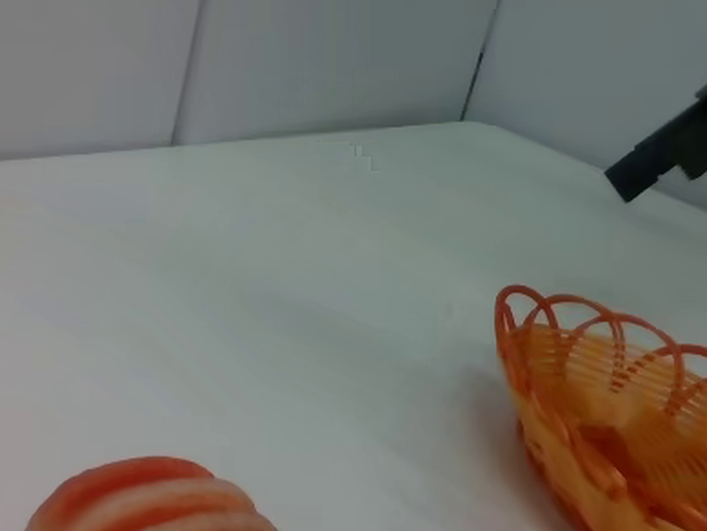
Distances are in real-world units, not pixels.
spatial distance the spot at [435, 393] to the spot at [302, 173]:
27cm.
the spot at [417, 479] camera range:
39cm.
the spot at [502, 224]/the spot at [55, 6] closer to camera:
The spot at [55, 6].
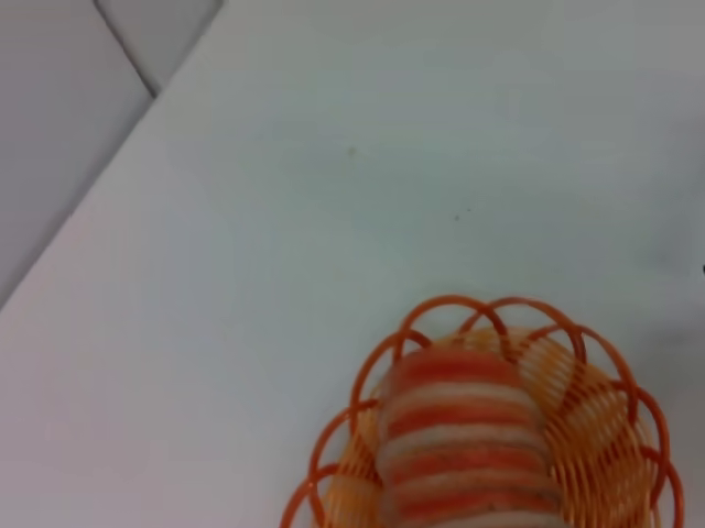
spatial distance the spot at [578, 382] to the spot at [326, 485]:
11cm.
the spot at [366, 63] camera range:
41cm.
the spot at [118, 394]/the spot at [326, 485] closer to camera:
The spot at [326, 485].
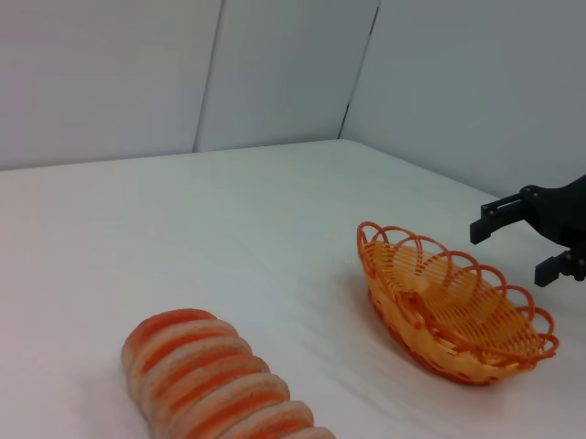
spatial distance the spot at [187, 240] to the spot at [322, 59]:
47cm.
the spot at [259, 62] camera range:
70cm.
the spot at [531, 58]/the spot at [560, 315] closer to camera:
The spot at [560, 315].
